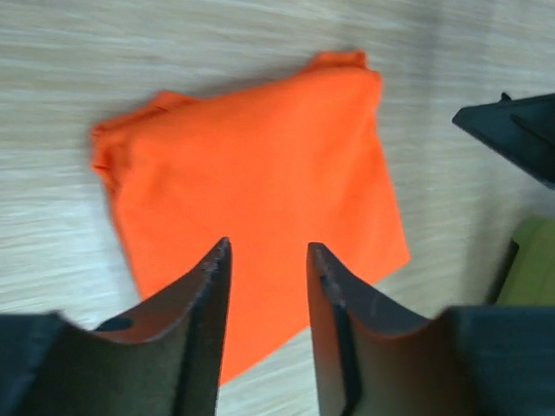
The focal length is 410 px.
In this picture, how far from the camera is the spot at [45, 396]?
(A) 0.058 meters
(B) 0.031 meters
B
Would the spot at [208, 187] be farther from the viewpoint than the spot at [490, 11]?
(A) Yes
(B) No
B
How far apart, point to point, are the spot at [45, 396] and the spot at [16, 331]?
0.006 meters
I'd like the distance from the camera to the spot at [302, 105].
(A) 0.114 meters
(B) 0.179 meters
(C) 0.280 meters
C
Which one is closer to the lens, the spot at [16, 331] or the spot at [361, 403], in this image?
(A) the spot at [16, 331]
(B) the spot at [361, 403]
A
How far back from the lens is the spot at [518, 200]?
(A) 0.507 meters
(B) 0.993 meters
A
